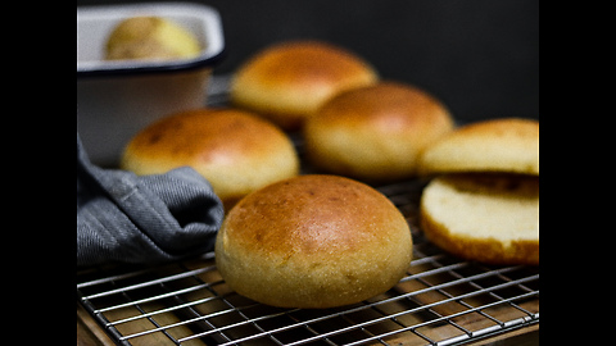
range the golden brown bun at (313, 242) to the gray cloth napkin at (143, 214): 11 centimeters
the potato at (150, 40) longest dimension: 6 centimeters
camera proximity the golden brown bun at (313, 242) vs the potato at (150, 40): The golden brown bun
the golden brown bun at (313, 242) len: 10 centimeters
